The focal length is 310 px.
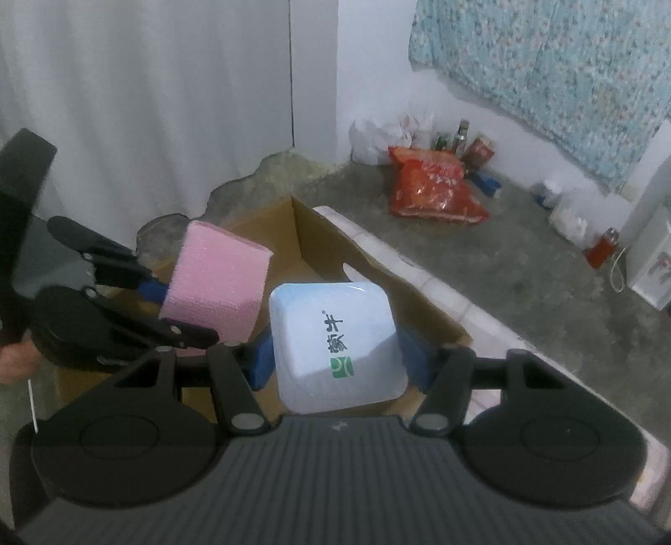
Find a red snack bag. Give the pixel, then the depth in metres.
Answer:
(432, 189), 1.117 metres

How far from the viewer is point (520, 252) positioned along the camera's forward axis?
110.7 centimetres

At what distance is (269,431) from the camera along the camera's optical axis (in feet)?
0.19

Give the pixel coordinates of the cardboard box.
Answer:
[319, 247]

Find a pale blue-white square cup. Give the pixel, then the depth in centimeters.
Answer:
(336, 344), 12.5 centimeters

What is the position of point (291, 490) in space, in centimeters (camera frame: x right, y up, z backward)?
(-0.9, -3.6, -4.1)

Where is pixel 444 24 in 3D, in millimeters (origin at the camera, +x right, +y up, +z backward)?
(469, 1122, -1094)

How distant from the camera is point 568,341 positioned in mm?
854

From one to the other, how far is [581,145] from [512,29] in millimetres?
577

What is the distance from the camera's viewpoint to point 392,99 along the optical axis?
1.35m

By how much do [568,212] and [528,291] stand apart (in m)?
0.48

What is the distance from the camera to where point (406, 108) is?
1.47 m

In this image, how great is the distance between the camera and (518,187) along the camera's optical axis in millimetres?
1371

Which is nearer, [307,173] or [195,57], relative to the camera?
[195,57]

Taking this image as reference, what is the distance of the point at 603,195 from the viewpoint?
100.3 centimetres

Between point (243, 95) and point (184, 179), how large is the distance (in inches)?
15.62

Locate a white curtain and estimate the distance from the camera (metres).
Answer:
[147,105], 0.780 metres

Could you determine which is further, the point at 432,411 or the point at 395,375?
the point at 395,375

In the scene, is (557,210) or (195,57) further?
(557,210)

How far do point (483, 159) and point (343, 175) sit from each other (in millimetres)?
684

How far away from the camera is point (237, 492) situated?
3.9cm
